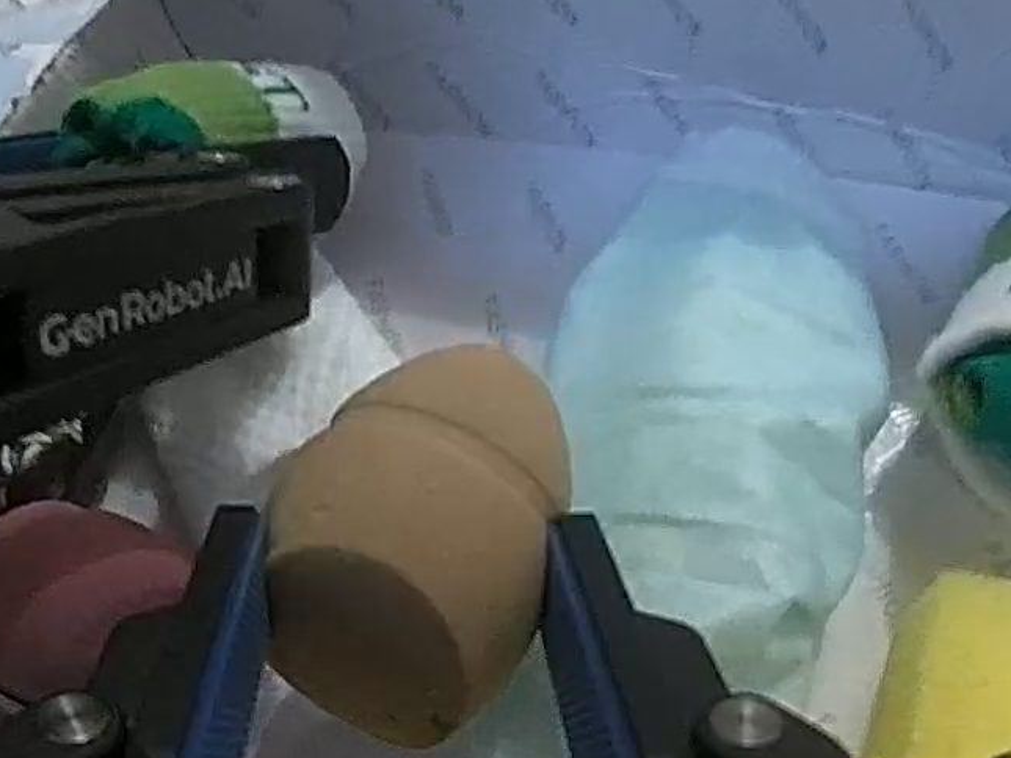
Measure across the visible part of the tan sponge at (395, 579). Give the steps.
Physical size ~ 5.1 cm
Edges: (356, 729), (458, 346)
Size in the image = sqrt((458 - 356)**2 + (729 - 346)**2) = 396 px
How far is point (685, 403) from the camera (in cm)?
14.6
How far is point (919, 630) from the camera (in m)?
0.118
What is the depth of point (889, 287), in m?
0.180
